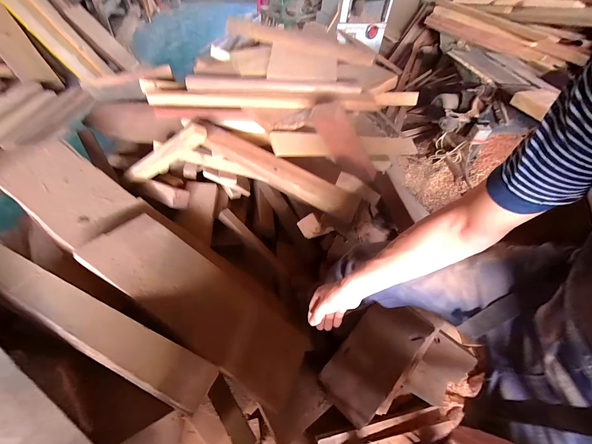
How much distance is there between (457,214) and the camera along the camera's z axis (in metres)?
0.360

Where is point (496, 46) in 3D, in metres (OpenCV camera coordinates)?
(1.483, -1.295, 1.900)

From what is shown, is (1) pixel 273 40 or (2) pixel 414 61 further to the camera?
(2) pixel 414 61

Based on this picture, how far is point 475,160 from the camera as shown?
58.21 inches

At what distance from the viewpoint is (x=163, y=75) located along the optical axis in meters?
1.330

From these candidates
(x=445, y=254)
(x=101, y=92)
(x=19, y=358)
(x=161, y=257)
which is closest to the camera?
(x=445, y=254)

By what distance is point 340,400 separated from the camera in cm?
88.1

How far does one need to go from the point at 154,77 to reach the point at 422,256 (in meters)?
1.537

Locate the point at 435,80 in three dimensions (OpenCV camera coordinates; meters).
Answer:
(1.132, -1.154, 2.095)

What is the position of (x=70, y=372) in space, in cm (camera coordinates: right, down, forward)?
(-51.4, 34.3, 58.5)

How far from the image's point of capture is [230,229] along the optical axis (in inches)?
43.56

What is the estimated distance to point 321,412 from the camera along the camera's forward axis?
0.883m

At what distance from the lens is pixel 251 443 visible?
70.7cm

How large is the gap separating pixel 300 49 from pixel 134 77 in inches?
33.96

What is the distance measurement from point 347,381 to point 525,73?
1.936 metres

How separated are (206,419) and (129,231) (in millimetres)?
638

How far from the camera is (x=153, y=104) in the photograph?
97.5cm

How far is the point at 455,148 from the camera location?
1.543m

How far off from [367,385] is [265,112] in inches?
38.94

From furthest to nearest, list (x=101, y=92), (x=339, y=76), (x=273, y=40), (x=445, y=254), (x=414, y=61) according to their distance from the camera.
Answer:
1. (x=414, y=61)
2. (x=101, y=92)
3. (x=273, y=40)
4. (x=339, y=76)
5. (x=445, y=254)

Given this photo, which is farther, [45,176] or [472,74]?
[472,74]

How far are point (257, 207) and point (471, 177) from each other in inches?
48.70

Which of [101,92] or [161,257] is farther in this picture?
[101,92]
